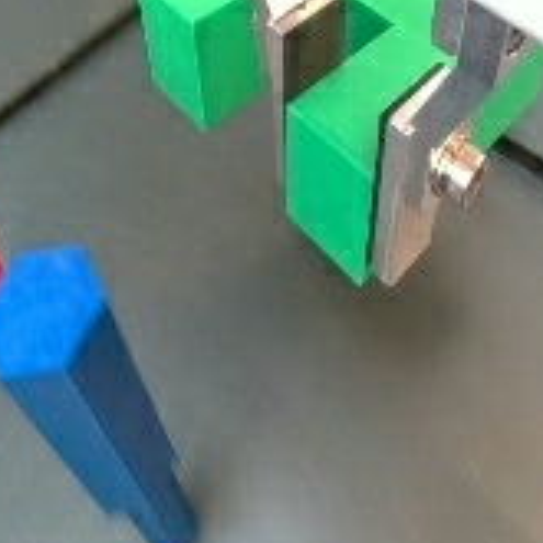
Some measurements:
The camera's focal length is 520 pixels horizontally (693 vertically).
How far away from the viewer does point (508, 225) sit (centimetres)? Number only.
22.3
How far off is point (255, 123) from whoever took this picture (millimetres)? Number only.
266
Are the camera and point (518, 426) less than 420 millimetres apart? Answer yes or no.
yes
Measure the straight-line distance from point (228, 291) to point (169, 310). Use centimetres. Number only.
2.5
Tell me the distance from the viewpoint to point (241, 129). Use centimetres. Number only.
26.5
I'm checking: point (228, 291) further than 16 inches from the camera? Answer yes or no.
no
